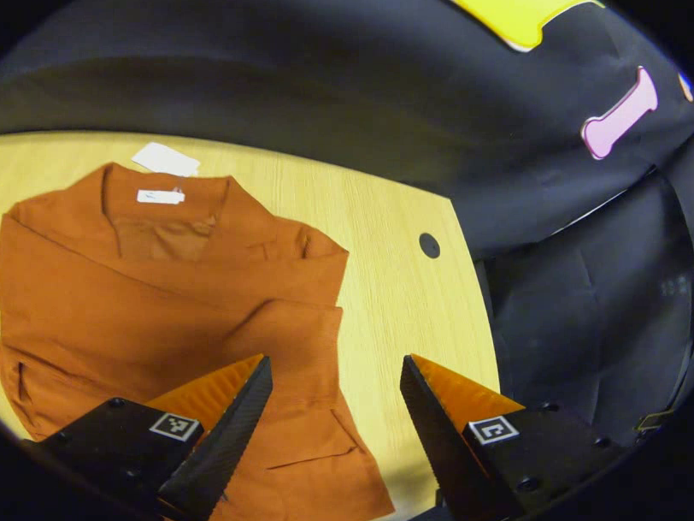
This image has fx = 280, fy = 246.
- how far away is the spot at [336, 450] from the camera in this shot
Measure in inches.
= 9.8
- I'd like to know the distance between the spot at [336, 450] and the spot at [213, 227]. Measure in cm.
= 33.4
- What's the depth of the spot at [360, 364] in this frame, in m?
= 0.331
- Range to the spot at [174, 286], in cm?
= 23.9
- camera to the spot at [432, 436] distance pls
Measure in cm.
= 8.9
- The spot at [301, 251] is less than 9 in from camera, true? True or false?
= false
